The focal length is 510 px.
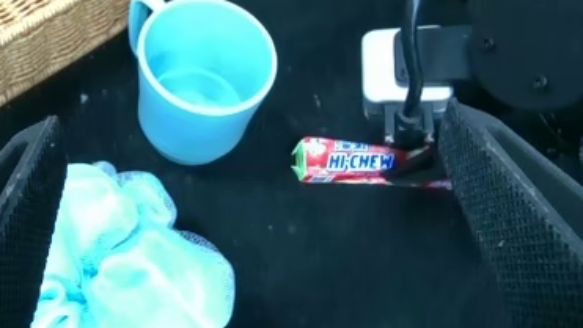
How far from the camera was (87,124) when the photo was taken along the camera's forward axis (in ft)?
1.105

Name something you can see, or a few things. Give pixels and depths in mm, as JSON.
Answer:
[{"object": "red Hi-Chew candy stick", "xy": [362, 159], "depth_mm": 355}]

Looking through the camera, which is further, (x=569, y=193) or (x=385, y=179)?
(x=385, y=179)

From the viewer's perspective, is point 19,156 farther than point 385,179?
No

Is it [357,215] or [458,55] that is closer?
[458,55]

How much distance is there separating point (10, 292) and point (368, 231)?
305 millimetres

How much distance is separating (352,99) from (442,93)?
0.533ft

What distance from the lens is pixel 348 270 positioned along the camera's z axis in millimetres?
353

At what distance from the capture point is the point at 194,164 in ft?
1.116

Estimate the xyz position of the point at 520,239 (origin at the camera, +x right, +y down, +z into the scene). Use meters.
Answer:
(0.041, 0.013, 0.100)

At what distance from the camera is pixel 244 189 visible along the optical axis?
13.93 inches

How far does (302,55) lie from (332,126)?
6.5cm

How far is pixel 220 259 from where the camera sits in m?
0.249

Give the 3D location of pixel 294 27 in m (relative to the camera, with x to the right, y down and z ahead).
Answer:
(0.002, -0.114, 0.425)

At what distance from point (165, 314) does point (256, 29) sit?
166 millimetres

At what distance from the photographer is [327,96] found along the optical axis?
406mm

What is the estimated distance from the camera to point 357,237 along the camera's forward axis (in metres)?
0.365

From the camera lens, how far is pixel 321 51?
42.3cm
